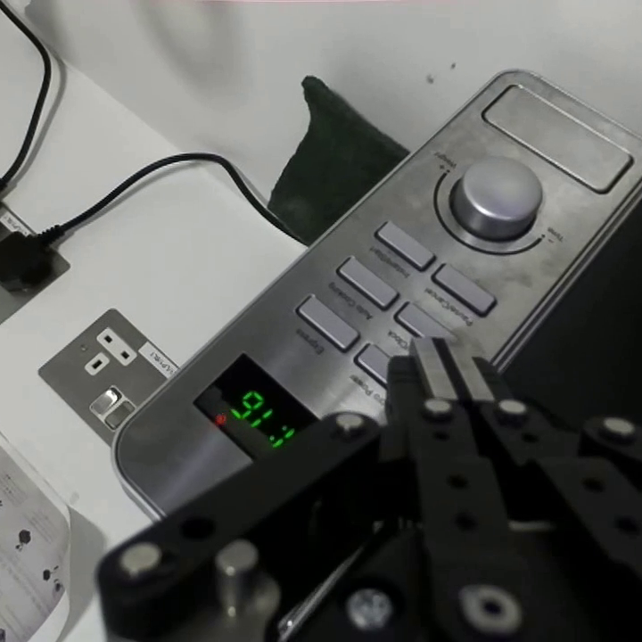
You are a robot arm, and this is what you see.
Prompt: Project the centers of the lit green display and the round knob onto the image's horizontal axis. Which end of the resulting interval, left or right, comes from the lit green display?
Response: left

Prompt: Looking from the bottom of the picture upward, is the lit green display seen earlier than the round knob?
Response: yes

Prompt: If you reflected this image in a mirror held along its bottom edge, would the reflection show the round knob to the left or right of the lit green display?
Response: right

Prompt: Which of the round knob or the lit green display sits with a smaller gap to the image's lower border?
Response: the lit green display

